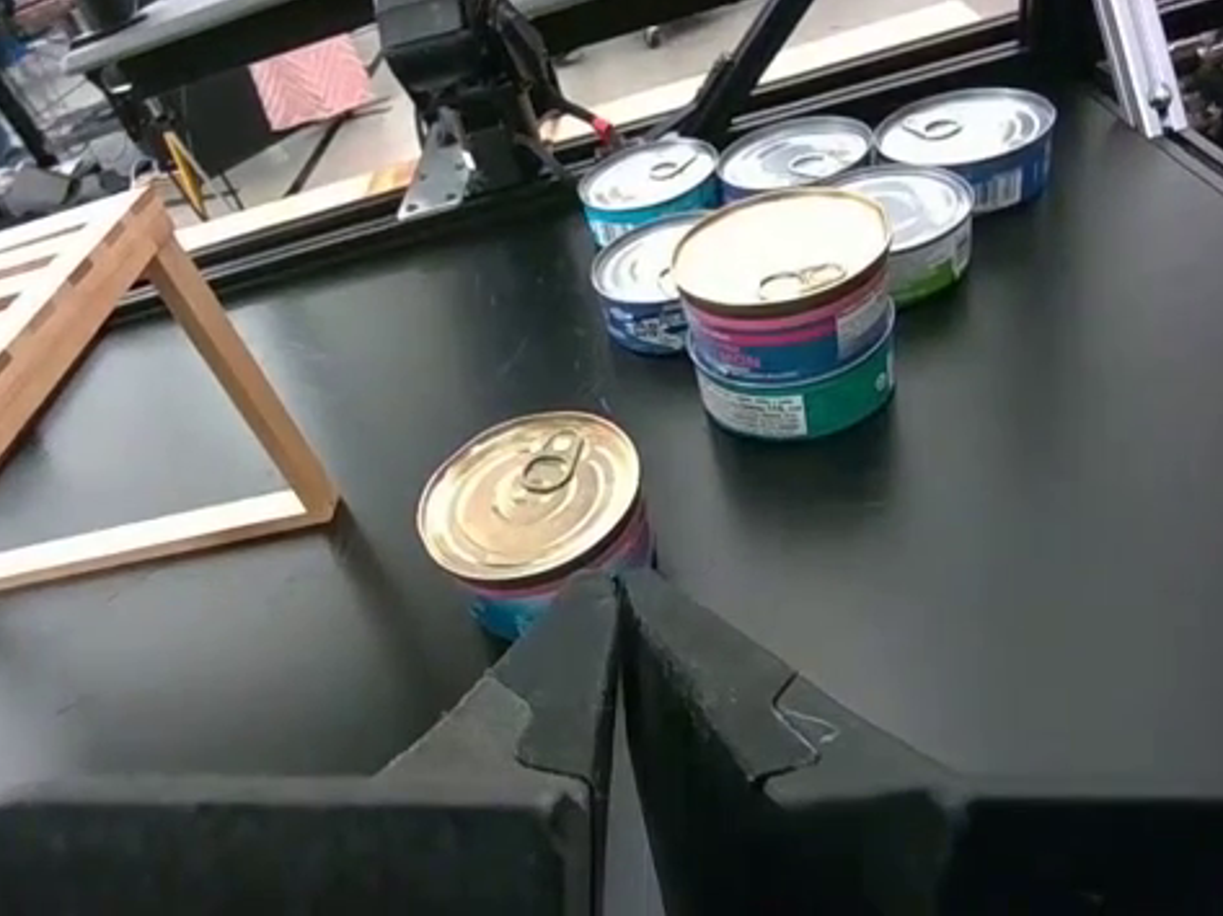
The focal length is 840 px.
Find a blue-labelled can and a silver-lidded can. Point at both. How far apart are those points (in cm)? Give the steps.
Blue-labelled can: pixel (650, 182), depth ≈ 50.2 cm
Silver-lidded can: pixel (800, 151), depth ≈ 47.5 cm
Offset in the image plane ≈ 8.3 cm
Depth offset = 50.2 - 47.5 = 2.7 cm
Straight-line distance = sqrt(offset in the image plane^2 + depth offset^2) = sqrt(8.3^2 + 2.7^2) = 8.7 cm
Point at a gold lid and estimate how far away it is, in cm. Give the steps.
Position in the image: (528, 498)
Edges: (427, 548), (632, 445)
Size in pixels = sqrt((632 - 427)^2 + (548 - 445)^2) = 229 px
Real size ≈ 8.5 cm
Depth = focal length * real size / size in pixels = 840 * 8.5 / 229 = 31.2 cm
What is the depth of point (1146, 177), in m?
0.414
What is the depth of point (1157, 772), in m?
0.221
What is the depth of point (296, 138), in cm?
368.7
